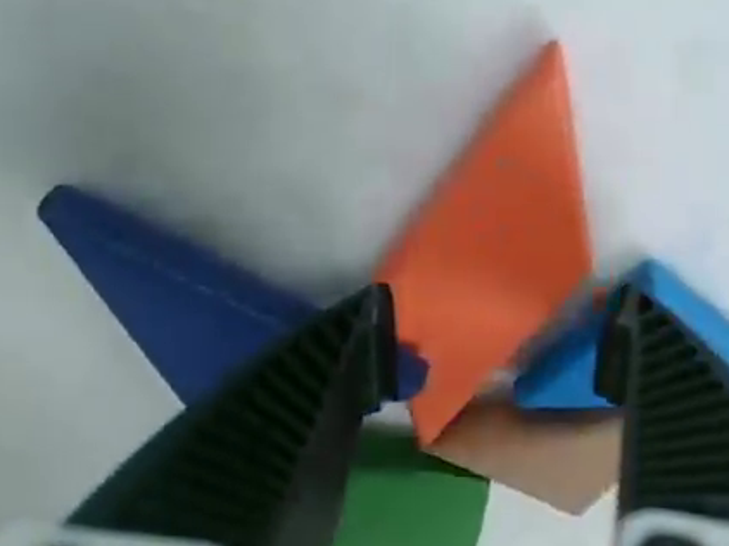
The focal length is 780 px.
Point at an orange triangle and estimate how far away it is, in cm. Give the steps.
Position in the image: (491, 256)
Endpoints: (431, 198), (566, 301)
Span in pixels = sqrt((566 - 431)^2 + (301 - 198)^2) = 170 px
Physical span: about 2.7 cm
Distance from the camera = focal length * physical span / span in pixels = 780 * 2.7 / 170 = 12.4 cm
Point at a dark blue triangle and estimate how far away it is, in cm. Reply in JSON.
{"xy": [199, 315], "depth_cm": 12.3}
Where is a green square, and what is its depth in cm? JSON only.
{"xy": [415, 510], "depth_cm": 14.4}
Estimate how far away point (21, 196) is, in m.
0.126
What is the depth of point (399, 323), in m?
0.127
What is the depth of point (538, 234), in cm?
11.8
